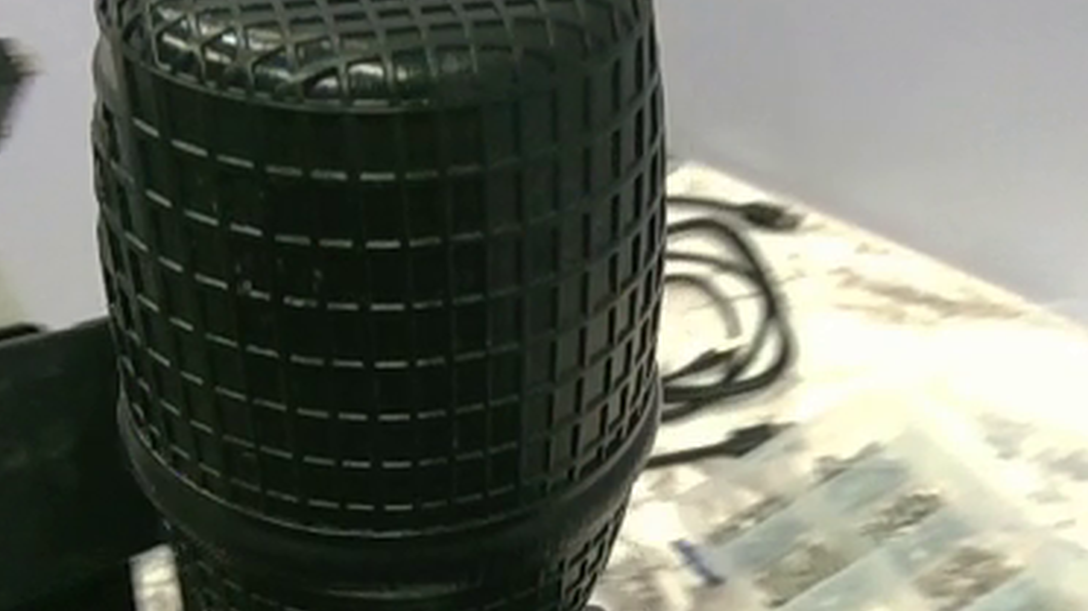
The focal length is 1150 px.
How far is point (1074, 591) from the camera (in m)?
0.57
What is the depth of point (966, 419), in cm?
65.8
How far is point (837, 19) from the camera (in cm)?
68.5
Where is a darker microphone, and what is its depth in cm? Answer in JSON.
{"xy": [381, 106], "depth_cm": 6.2}
